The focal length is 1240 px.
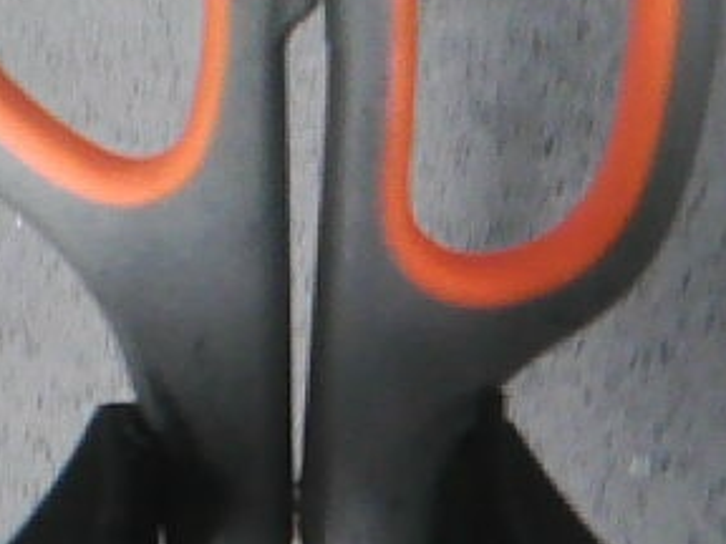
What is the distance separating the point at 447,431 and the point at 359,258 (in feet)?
0.059

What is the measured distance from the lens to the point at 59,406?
1.347 feet

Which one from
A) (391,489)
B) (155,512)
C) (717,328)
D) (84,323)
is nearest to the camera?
(155,512)

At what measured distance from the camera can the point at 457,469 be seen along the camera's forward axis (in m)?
0.106

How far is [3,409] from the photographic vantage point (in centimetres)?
42.2

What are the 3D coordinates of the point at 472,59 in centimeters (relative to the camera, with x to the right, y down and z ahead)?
(3.1, -5.9, 34.5)

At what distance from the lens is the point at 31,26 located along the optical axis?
1.375ft

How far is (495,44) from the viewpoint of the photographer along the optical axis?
13.46 inches

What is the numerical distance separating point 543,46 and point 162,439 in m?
0.248

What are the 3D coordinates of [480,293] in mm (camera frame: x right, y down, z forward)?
(10, 2, 108)

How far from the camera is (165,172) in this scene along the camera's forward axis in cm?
10.6

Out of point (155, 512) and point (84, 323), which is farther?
point (84, 323)

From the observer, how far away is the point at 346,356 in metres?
0.110

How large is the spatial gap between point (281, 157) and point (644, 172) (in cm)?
3.1

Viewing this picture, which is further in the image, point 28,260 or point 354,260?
point 28,260

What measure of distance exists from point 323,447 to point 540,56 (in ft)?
0.787

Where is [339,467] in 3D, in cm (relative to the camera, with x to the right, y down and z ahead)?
(-0.2, 1.7, 11.4)

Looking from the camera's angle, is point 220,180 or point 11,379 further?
point 11,379

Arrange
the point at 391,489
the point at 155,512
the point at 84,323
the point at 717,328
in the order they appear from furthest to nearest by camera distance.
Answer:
the point at 84,323
the point at 717,328
the point at 391,489
the point at 155,512

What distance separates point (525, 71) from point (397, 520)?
23.9cm

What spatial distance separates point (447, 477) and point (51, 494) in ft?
0.108

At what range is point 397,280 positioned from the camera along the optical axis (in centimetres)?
10.7

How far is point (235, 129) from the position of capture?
0.342ft
